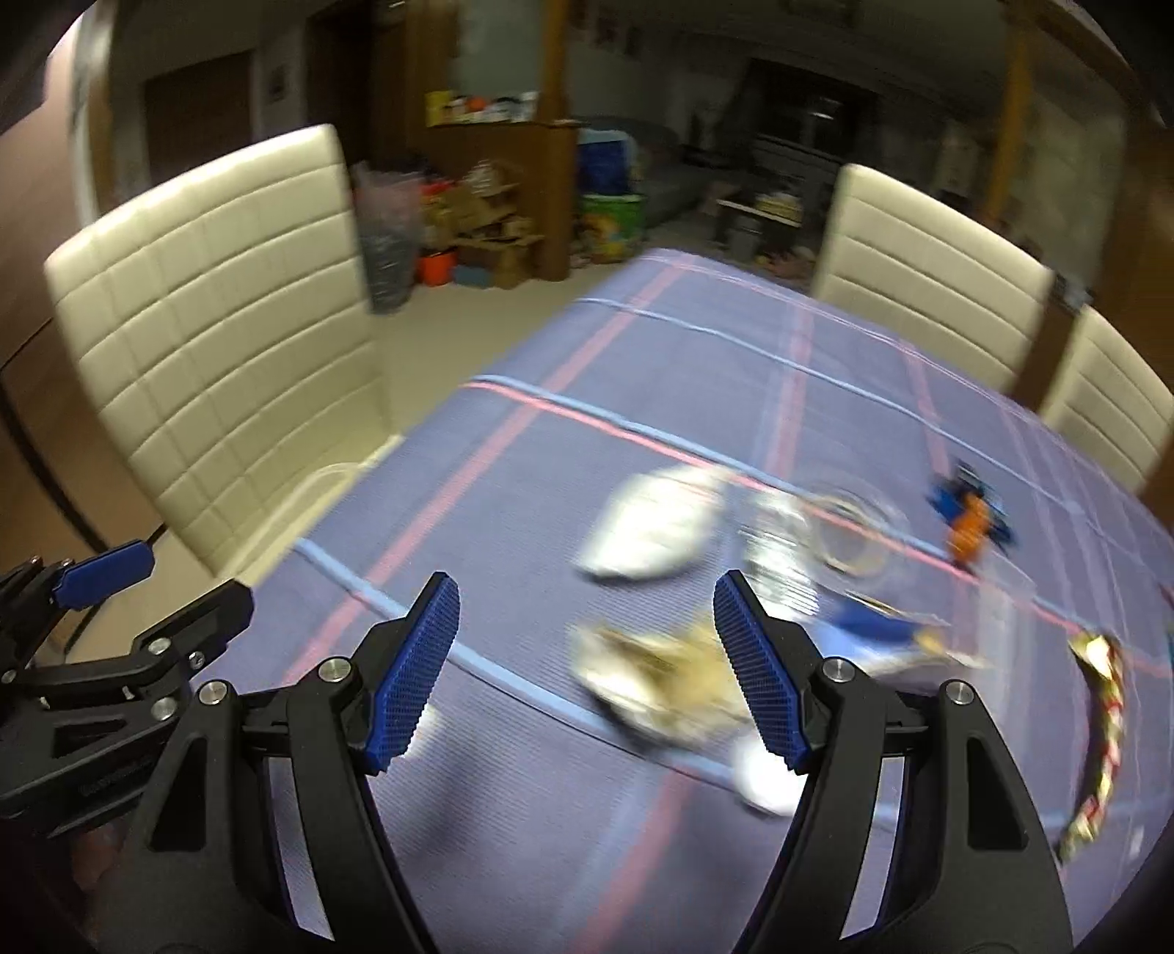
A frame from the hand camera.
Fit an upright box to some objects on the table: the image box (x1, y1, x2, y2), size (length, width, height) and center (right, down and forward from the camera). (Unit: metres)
1. white round object: [575, 466, 729, 580], [0.072, 0.047, 0.027], [0.033, 0.024, 0.214] m

